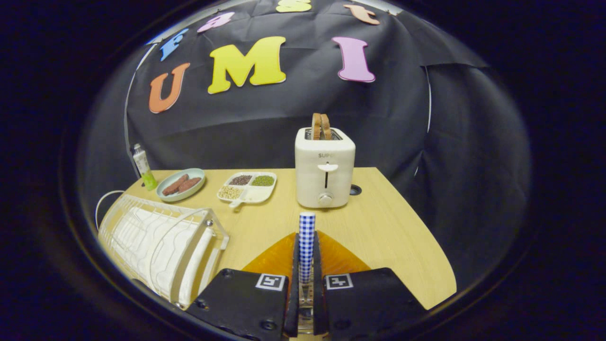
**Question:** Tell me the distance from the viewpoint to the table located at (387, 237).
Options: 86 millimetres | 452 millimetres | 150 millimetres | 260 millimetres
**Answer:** 260 millimetres

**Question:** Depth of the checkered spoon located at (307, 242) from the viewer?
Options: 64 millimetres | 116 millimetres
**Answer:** 116 millimetres

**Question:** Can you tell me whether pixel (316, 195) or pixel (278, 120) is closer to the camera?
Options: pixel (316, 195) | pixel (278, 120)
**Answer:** pixel (316, 195)

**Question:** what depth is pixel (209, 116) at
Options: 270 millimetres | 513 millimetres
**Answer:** 513 millimetres

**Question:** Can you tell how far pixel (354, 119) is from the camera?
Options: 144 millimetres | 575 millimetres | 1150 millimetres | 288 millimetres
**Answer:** 575 millimetres

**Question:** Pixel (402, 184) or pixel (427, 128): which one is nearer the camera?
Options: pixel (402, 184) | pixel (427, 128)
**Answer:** pixel (427, 128)

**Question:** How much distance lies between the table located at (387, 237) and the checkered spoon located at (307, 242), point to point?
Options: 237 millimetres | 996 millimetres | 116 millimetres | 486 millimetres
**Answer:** 237 millimetres

